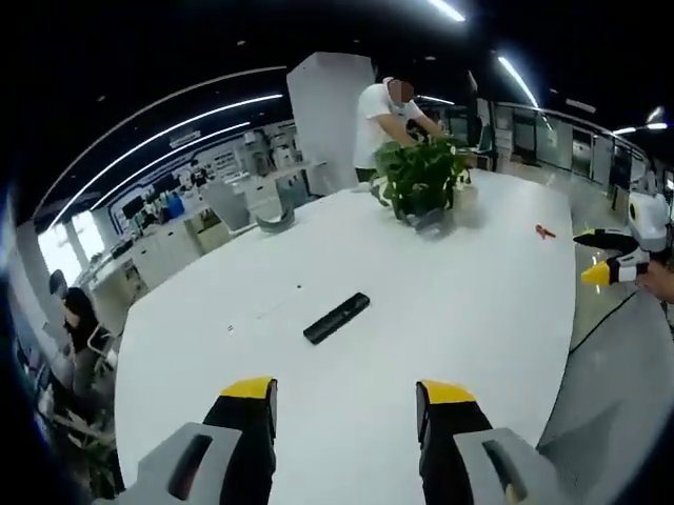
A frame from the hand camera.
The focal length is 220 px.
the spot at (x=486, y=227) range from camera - 63.2 centimetres
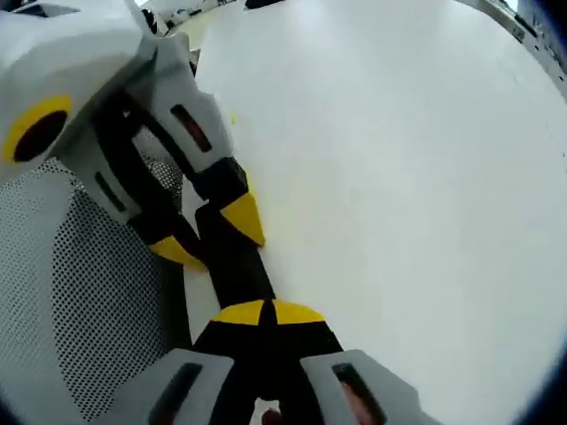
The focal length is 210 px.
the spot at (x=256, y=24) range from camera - 27.2 centimetres
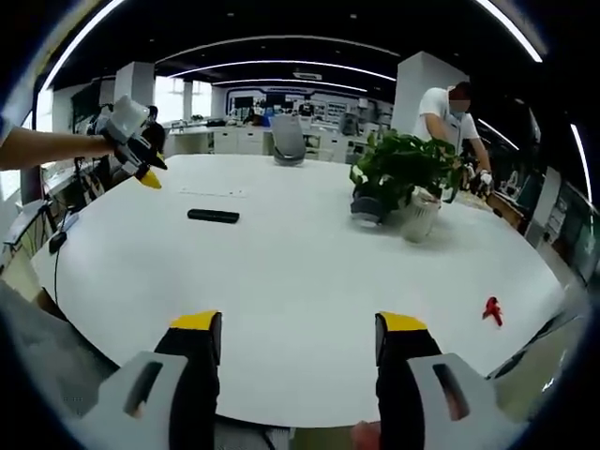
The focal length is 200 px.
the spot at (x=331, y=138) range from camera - 247.0 centimetres
